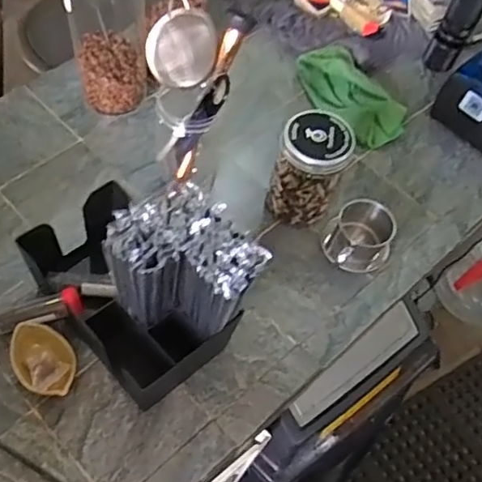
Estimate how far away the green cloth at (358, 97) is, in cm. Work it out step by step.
Edge pixels: (304, 53), (394, 141)
Physical size ≈ 19.6 cm
Apparent size = √((394 - 304)² + (141 - 53)²) = 126 px
Focal length ≈ 560 px
Depth = focal length × physical size / apparent size = 560 × 19.6 / 126 = 87.1 cm
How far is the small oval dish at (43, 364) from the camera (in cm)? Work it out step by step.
Edge pixels: (43, 324), (43, 396)
Physical size ≈ 8.5 cm
Apparent size = 396 - 324 = 72 px
Depth = focal length × physical size / apparent size = 560 × 8.5 / 72 = 66.1 cm
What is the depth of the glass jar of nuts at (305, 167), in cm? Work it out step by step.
Edge pixels: (325, 111), (297, 225)
Physical size ≈ 15.6 cm
Apparent size = √((325 - 297)² + (225 - 111)²) = 117 px
Depth = focal length × physical size / apparent size = 560 × 15.6 / 117 = 74.7 cm
